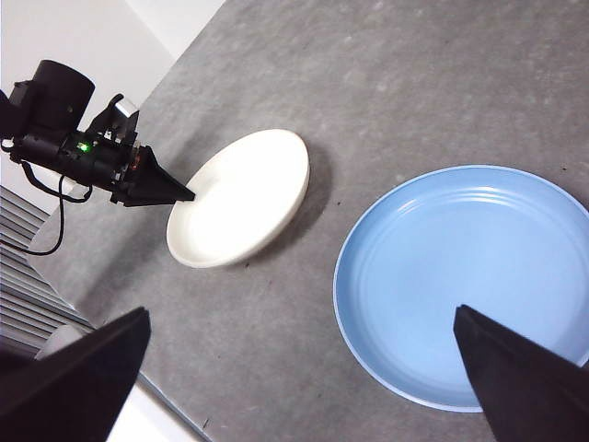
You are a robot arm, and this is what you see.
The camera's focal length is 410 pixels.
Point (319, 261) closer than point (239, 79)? yes
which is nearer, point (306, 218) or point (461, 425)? Out of point (306, 218) and point (461, 425), closest to the camera is point (461, 425).
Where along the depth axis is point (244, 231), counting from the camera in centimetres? The camera's distance to point (244, 231) comes out to 47.0 cm.
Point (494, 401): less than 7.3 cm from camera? no
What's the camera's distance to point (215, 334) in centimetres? From the viewpoint of this photo, point (215, 334) is 42.6 cm away.
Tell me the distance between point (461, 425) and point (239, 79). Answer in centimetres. The actual distance between point (461, 425) and point (239, 79) is close to 57.8 cm.
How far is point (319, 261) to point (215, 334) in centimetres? The direct distance between point (319, 261) and point (215, 334) works out to 13.2 cm.
